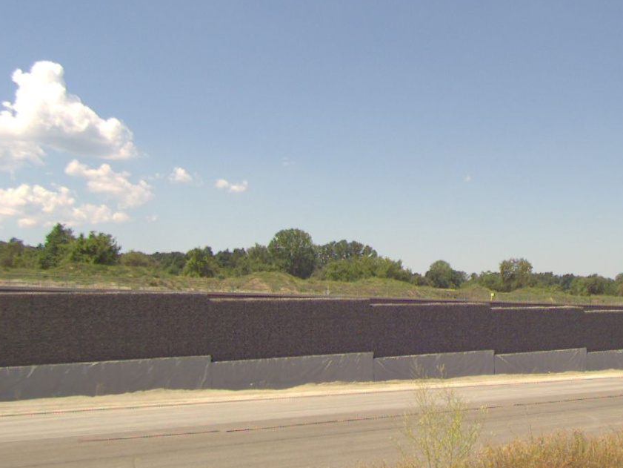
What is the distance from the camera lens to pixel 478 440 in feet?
63.4

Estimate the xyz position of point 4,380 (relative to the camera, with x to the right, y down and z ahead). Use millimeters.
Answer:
(-12652, 5940, 32282)

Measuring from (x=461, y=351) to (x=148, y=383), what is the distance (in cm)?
2002

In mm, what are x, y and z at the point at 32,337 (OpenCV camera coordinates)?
(-11814, 4351, 33283)

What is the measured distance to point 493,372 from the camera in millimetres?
43037

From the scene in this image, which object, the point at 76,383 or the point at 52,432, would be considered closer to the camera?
the point at 52,432

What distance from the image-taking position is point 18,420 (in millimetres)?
25371

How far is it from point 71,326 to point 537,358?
101ft

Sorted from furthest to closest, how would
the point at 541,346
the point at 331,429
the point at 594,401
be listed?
the point at 541,346, the point at 594,401, the point at 331,429

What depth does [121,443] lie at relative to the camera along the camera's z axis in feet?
65.4

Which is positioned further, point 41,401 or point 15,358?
point 15,358

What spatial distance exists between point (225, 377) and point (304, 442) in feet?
60.0

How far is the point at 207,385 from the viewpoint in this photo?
121 feet

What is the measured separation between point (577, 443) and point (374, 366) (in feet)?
78.4

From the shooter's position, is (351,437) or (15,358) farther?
(15,358)

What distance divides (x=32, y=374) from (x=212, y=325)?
332 inches

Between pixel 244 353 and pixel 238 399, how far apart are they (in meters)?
7.02

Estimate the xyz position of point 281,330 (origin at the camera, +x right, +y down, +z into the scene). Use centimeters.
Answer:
(-154, 493, 3949)

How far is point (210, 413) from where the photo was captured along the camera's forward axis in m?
26.5

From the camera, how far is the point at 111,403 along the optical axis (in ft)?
98.5

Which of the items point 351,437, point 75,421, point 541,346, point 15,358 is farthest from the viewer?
point 541,346

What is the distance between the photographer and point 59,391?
33.3 metres

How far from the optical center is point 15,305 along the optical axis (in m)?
33.1
